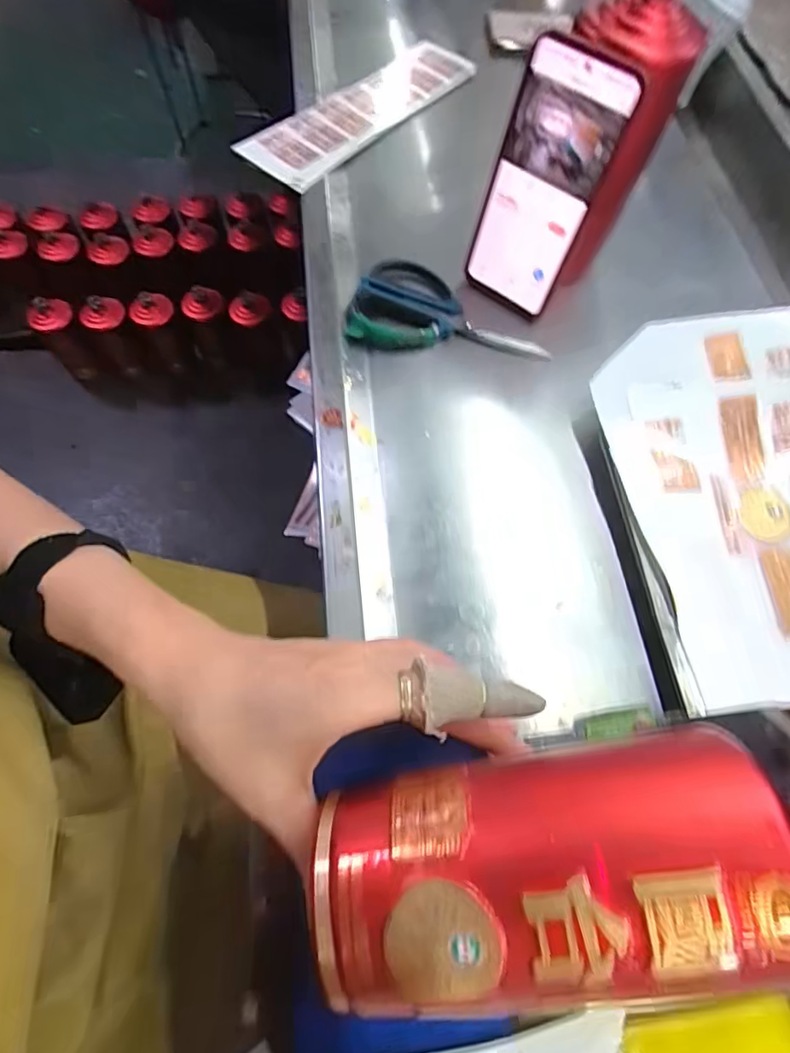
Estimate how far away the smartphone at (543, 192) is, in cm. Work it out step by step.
Edge pixels: (598, 50), (492, 296)
Actual size parallel to the image plane ≈ 19.7 cm
Size in pixels = sqrt((598 - 492)^2 + (296 - 50)^2) = 268 px
Focal length ≈ 530 px
Distance from the camera = focal length * actual size / size in pixels = 530 * 19.7 / 268 = 39.0 cm
